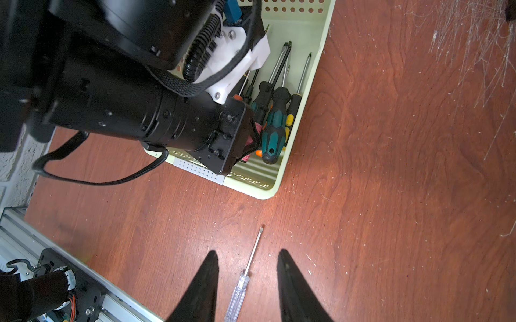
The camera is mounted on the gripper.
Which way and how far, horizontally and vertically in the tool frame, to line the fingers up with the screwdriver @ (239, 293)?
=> left by 1.9 cm; down by 20.2 cm
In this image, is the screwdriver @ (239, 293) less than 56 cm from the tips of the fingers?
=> yep
